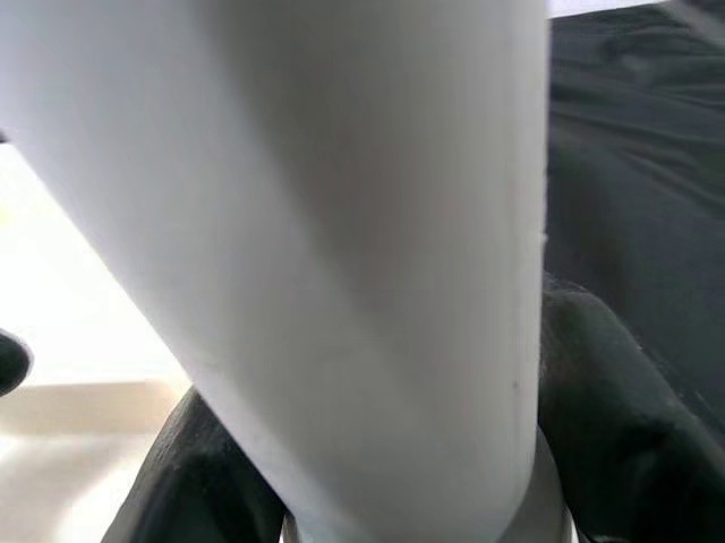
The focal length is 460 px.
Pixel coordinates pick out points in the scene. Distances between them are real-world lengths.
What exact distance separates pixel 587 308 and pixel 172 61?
0.197 ft

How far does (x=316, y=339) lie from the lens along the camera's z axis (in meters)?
0.055

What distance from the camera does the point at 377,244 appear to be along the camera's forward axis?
4.9 centimetres

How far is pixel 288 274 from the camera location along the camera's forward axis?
51 millimetres

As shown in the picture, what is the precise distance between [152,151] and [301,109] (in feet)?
0.053

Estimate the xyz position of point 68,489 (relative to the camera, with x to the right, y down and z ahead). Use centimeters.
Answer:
(-12.7, 9.7, 19.6)

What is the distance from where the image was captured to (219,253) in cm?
5.1

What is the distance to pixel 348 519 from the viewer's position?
0.060 m

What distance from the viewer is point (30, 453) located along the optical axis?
21.2cm

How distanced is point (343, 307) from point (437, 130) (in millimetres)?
22

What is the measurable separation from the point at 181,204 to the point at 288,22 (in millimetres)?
22

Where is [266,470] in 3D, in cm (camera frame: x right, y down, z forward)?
(-1.3, 2.7, 6.1)

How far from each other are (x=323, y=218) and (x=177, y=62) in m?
0.020

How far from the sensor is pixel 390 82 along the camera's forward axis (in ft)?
0.141

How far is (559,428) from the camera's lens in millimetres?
61

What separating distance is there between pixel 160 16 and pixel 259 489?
0.186 ft

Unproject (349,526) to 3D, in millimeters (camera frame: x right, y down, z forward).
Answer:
(-2, 35, 61)

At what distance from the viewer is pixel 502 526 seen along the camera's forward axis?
6.1cm
